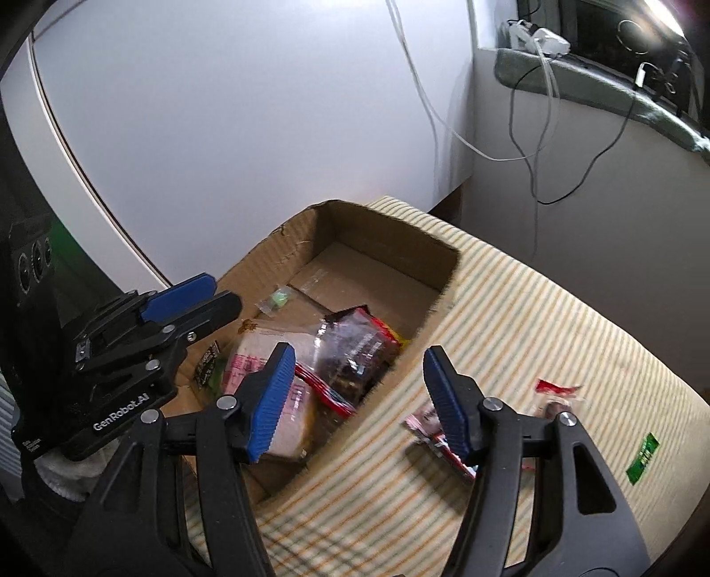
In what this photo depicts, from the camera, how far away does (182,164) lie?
19.3 centimetres

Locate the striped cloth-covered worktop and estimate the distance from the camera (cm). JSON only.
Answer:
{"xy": [554, 320], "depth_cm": 20.7}

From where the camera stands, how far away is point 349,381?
6.56 inches

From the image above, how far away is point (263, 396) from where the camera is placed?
0.248 feet

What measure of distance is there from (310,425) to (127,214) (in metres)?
0.232

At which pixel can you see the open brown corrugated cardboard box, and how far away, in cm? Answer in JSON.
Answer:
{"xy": [381, 221], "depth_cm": 25.0}

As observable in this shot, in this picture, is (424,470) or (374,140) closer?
(424,470)

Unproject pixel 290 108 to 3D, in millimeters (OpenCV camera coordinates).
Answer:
(-68, -178, 236)

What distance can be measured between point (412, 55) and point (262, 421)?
1.432 feet

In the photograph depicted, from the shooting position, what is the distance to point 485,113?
43.4 cm

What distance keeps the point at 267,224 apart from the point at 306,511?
0.940 feet

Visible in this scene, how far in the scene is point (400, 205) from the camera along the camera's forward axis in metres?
0.349

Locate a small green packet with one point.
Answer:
(643, 457)

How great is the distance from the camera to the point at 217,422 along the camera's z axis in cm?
6.1

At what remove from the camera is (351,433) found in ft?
0.583

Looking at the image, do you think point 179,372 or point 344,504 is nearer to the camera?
point 344,504

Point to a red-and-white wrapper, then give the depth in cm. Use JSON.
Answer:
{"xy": [422, 420], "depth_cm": 18.5}

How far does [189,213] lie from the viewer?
0.733 feet

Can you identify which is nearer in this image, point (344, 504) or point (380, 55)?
point (344, 504)

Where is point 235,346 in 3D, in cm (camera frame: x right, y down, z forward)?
(-10.0, 5.4, 20.7)

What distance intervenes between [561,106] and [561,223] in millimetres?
248
